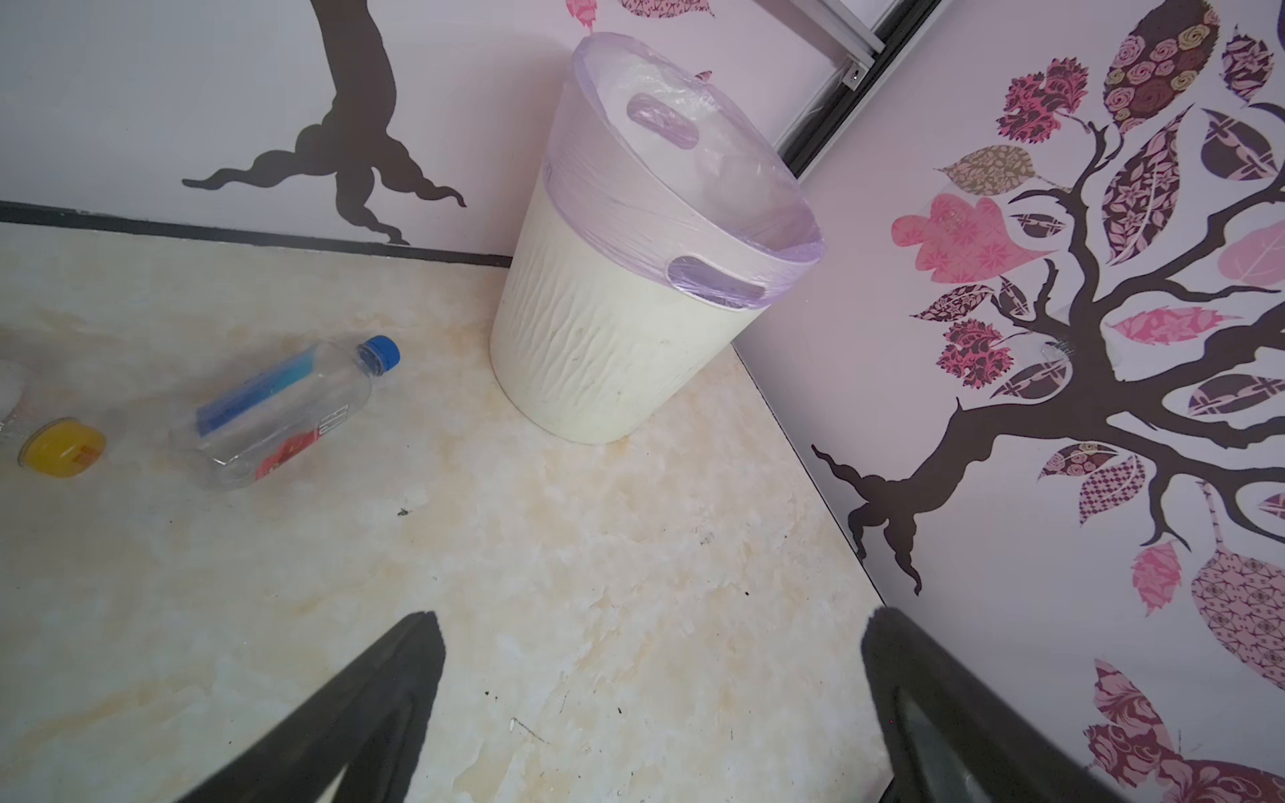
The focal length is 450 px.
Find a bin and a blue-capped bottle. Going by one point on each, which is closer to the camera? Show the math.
Bin: pixel (671, 235), depth ≈ 31.4 cm
Blue-capped bottle: pixel (251, 427), depth ≈ 35.7 cm
Depths: 31.4 < 35.7
Closer: bin
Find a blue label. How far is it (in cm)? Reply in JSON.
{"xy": [278, 377], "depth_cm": 36.1}
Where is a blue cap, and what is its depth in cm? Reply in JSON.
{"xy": [381, 346], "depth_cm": 41.4}
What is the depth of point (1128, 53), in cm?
48.4
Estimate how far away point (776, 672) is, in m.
0.494
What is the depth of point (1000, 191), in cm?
57.5
